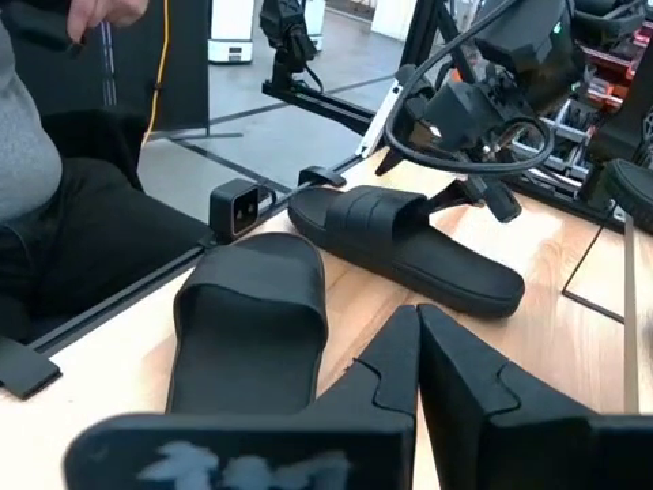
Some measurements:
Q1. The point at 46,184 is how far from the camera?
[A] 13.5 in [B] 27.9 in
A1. B

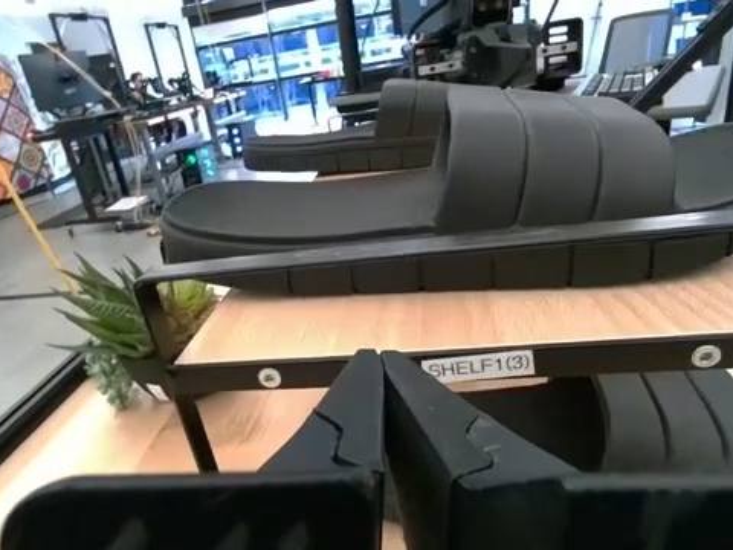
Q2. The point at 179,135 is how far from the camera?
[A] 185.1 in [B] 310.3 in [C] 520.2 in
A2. A

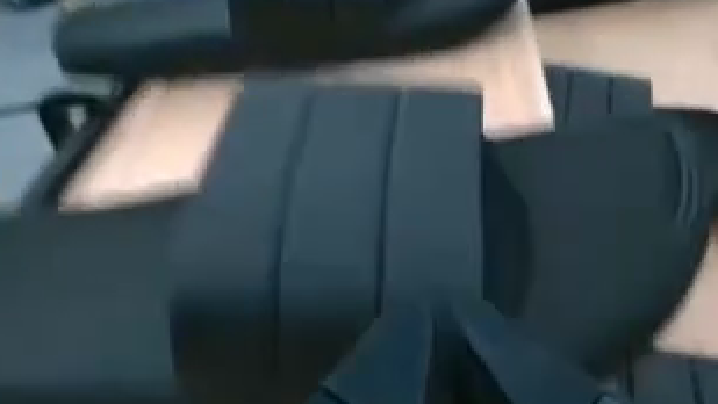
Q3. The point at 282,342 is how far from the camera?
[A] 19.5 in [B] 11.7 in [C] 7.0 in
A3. C

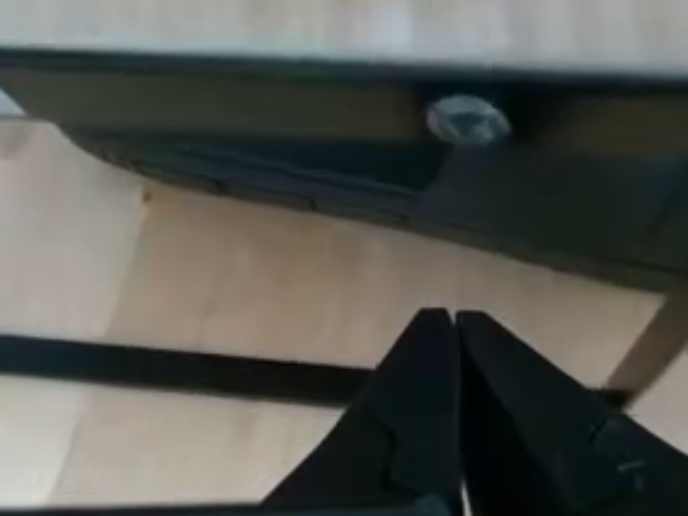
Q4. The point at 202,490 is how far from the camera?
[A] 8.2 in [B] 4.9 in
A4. A

